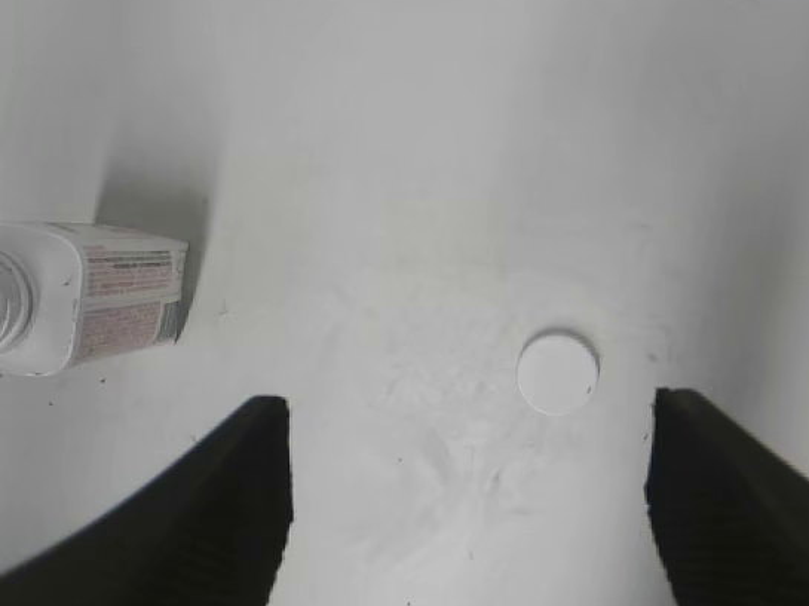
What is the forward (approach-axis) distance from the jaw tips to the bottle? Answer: roughly 16.7 cm
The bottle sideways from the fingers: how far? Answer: 14.8 cm to the left
